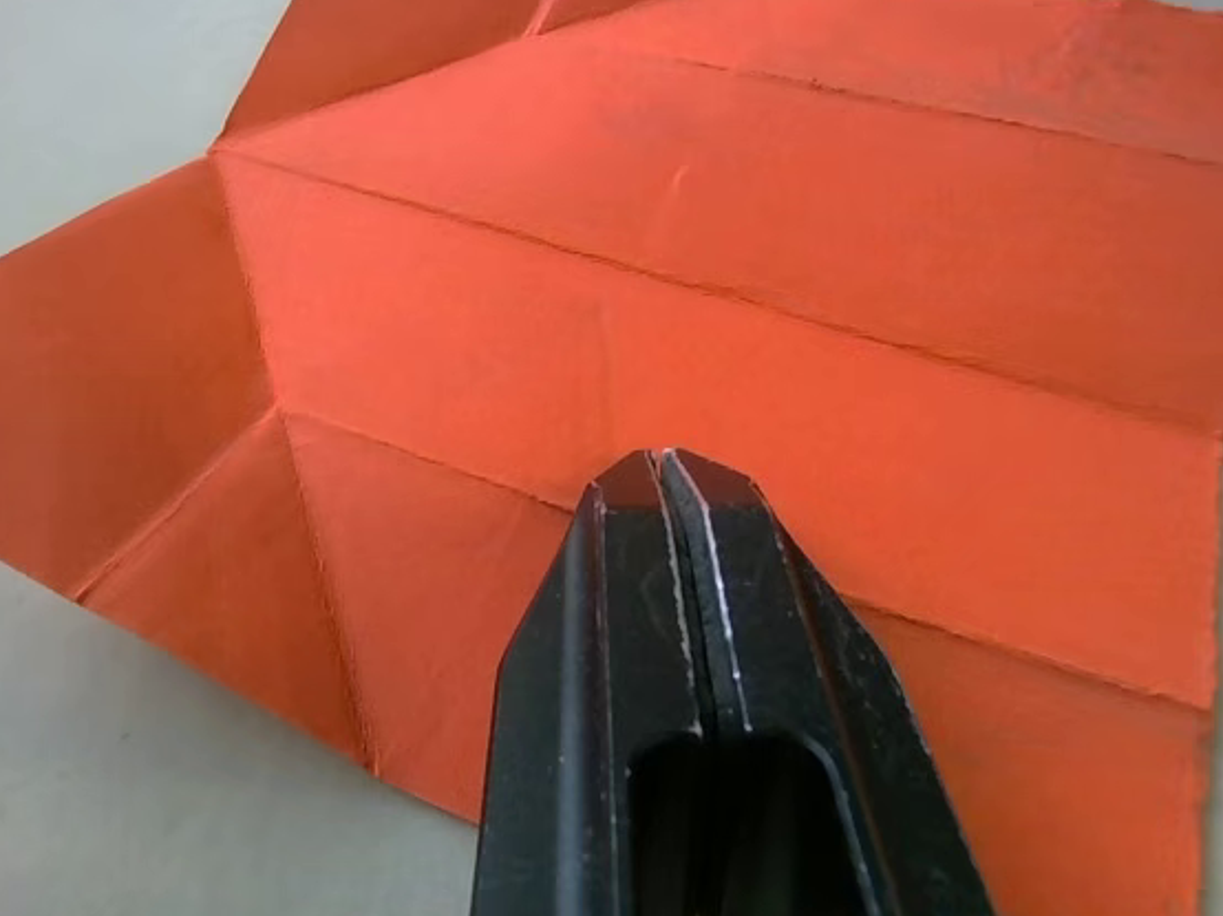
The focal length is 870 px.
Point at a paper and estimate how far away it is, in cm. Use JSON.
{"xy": [575, 186], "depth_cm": 12.7}
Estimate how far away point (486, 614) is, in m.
0.095
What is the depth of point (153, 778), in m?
0.093
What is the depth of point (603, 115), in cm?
13.3
